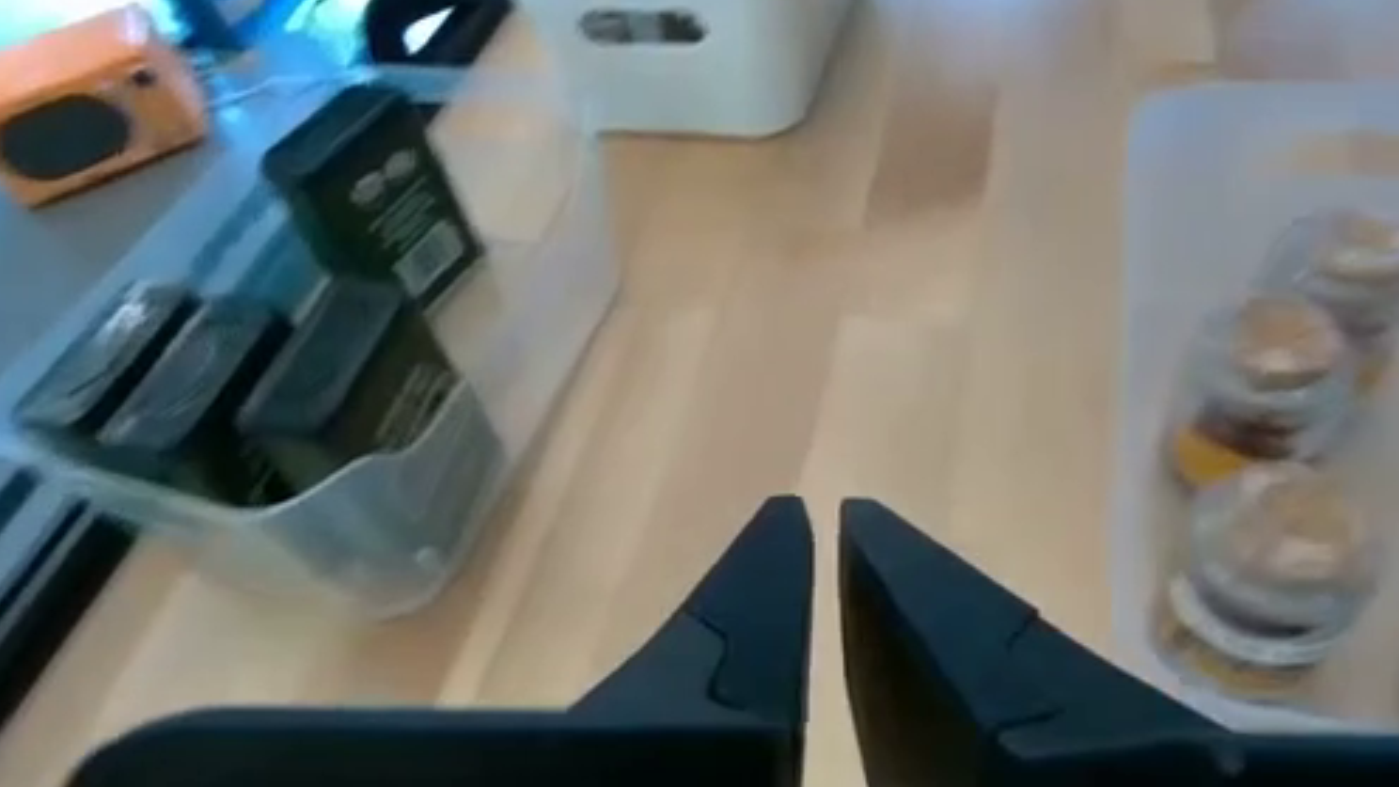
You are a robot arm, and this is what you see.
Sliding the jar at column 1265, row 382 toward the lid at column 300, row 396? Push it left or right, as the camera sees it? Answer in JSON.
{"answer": "left"}
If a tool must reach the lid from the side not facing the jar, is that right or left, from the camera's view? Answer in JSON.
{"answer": "left"}
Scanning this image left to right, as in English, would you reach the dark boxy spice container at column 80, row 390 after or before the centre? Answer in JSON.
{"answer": "before"}
